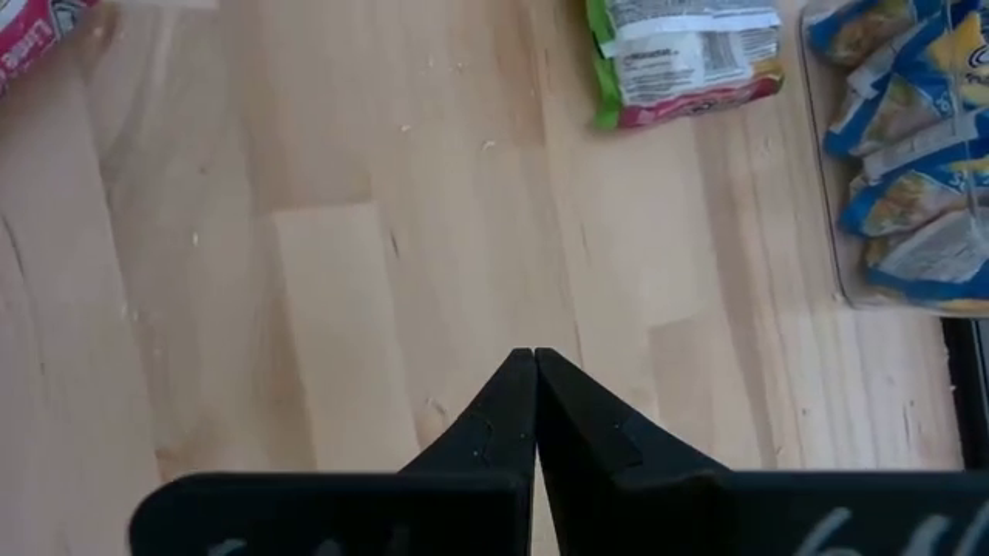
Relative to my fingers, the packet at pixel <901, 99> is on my right.
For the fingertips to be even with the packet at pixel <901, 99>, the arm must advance 26.3 centimeters.
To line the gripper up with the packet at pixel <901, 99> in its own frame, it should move 26.8 centimeters right and 5.4 centimeters up.
